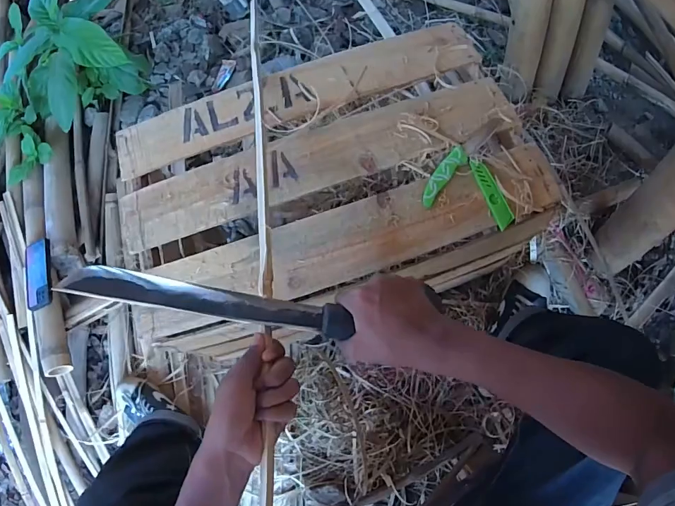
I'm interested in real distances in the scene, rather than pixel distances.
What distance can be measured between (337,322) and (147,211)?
327 millimetres

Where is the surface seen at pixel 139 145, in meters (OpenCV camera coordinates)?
(-0.297, -0.165, 0.597)

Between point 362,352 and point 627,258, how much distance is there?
0.658m

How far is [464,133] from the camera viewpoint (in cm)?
57.9

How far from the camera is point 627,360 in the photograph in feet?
1.180

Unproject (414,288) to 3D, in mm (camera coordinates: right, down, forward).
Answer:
(77, 35, 427)

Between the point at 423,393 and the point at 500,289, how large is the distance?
0.261 m

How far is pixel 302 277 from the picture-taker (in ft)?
1.758

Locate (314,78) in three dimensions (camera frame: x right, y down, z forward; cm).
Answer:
(-2.6, -26.2, 61.8)

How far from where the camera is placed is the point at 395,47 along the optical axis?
2.046 feet

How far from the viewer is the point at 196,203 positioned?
0.561 metres

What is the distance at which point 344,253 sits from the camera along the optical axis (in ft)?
1.757

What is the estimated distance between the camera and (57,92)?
0.882m

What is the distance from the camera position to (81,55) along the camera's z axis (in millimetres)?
842

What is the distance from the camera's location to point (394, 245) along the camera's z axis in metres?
0.536

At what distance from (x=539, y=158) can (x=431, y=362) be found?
35.7 cm
